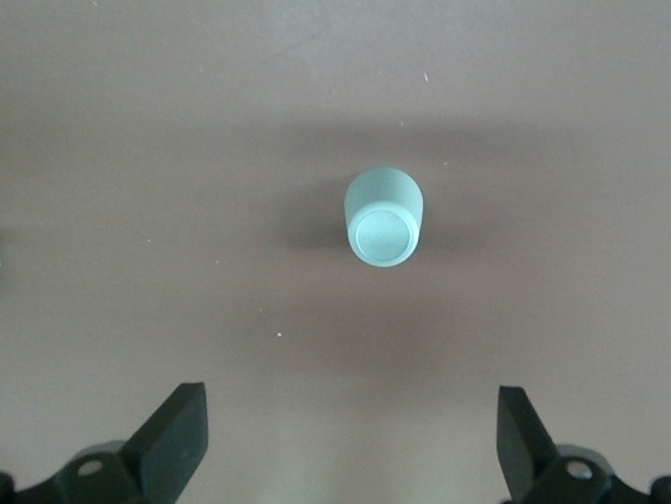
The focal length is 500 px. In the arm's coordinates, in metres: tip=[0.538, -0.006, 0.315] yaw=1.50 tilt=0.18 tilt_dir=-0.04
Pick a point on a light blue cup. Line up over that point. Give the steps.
Light blue cup: pixel (382, 197)
Where the gripper would land: (371, 208)
Error right in the image ≈ 0.009 m
Error up in the image ≈ 0.005 m
Image right, in the arm's axes = (cos(yaw), sin(yaw)) = (cos(1.50), sin(1.50)) = (0.071, 0.997)
Image up, in the arm's axes = (-sin(yaw), cos(yaw)) = (-0.997, 0.071)
Move = error right × image right + error up × image up = 0.009 × (0.071, 0.997) + 0.005 × (-0.997, 0.071) = (-0.004, 0.009) m
Target = tip + move = (0.538, -0.006) + (-0.004, 0.009) = (0.534, 0.003) m
Distance to move = √((-0.004)² + 0.009²) = 0.010 m
Lined up already (within 0.02 m)? 0.010 < 0.02, so yes
